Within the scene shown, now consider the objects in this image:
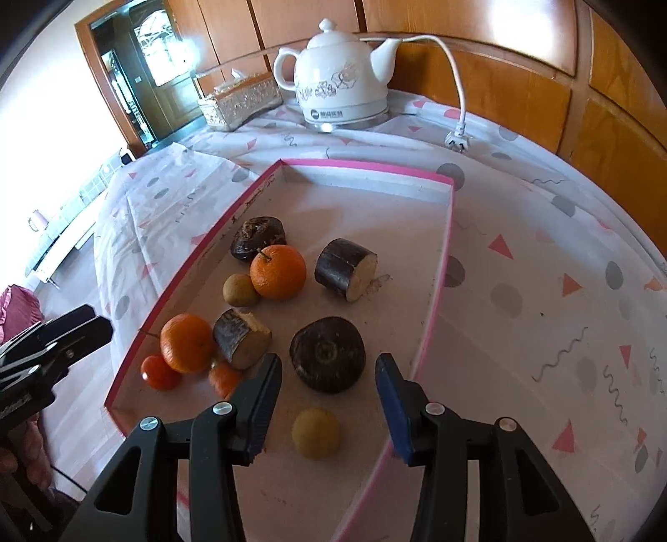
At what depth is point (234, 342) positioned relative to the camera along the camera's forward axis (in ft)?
0.45

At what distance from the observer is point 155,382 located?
0.14 meters

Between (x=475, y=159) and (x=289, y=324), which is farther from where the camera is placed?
(x=475, y=159)

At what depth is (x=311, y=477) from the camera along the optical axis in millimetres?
118

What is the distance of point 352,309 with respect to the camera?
17.2 centimetres

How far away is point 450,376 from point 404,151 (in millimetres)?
225

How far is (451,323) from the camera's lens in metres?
0.16

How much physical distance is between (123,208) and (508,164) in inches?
25.87

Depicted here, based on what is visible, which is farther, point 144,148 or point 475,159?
point 144,148

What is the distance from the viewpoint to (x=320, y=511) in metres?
0.10

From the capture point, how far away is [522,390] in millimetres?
125

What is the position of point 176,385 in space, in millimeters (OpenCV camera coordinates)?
(-113, 70, 158)

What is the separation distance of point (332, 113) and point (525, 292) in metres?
0.35

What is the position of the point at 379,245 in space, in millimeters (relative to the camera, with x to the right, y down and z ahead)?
(40, -36, 198)

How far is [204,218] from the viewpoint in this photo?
0.898 feet

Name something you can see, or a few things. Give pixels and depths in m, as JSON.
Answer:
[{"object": "tomato", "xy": [159, 372], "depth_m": 0.143}, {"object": "dark fruit", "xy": [327, 353], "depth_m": 0.135}, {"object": "pink-rimmed tray", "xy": [443, 267], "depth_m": 0.145}, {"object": "pink tray", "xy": [367, 167], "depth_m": 0.224}]

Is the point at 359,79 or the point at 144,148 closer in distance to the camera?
the point at 359,79

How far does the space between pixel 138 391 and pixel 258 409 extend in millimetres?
161
